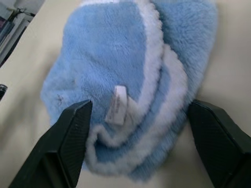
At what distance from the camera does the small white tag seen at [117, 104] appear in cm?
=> 9.2cm
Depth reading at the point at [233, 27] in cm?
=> 9.2cm
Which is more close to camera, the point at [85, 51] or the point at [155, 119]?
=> the point at [155, 119]
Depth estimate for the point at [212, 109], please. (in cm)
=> 7.2cm
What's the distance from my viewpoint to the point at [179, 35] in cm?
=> 8.9cm
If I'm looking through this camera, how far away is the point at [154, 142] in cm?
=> 8.4cm
